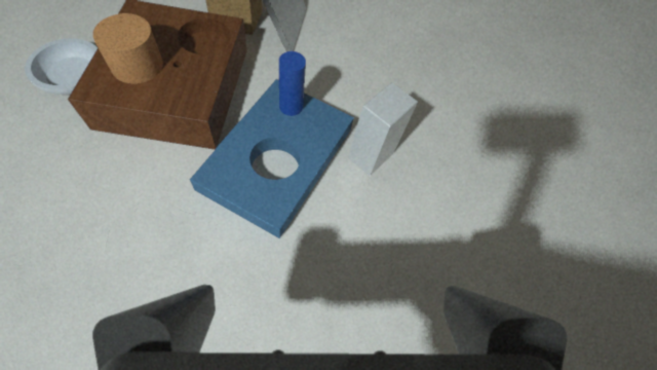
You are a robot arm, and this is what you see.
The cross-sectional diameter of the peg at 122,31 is 42 millimetres.
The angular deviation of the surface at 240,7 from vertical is 0 deg.
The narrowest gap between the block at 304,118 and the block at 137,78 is 10 millimetres.
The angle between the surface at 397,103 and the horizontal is 0 deg.
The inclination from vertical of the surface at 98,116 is 0 deg.
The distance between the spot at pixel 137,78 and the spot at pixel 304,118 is 144 millimetres.
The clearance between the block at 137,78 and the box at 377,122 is 121 millimetres.
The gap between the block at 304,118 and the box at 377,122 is 13 millimetres.
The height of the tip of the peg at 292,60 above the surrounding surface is 56 millimetres.
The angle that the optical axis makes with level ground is 61 deg.
